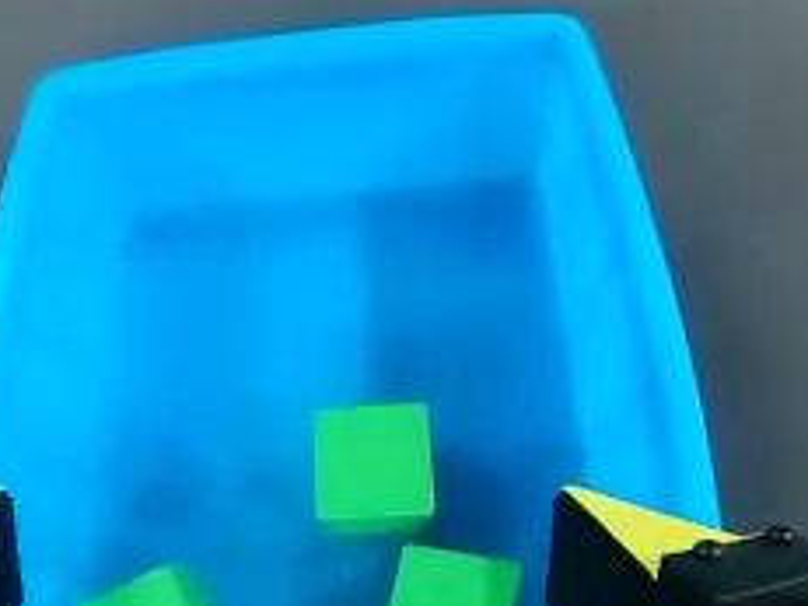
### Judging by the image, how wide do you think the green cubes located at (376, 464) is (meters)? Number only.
0.031

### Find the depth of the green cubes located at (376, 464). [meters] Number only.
0.179

